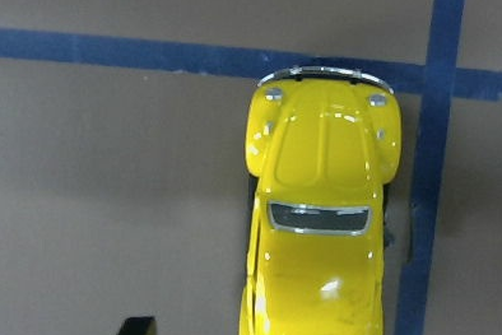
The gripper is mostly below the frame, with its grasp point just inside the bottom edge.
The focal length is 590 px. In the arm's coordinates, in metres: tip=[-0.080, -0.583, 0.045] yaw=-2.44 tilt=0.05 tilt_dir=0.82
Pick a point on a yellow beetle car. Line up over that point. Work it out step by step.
Yellow beetle car: at (315, 256)
Spot straight below the gripper: (331, 318)
Error right in the image ≈ -0.004 m
Error up in the image ≈ 0.018 m
Image right, in the arm's axes = (cos(yaw), sin(yaw)) = (cos(-2.44), sin(-2.44)) = (-0.764, -0.645)
Image up, in the arm's axes = (-sin(yaw), cos(yaw)) = (0.645, -0.764)
Move = error right * image right + error up * image up = -0.004 * (-0.764, -0.645) + 0.018 * (0.645, -0.764) = (0.015, -0.011) m
Target = tip + move = (-0.080, -0.583) + (0.015, -0.011) = (-0.065, -0.594) m
Distance to move = sqrt(0.015^2 + (-0.011)^2) = 0.019 m
Lined up before moving (within 0.02 m)? 0.019 < 0.02, so yes
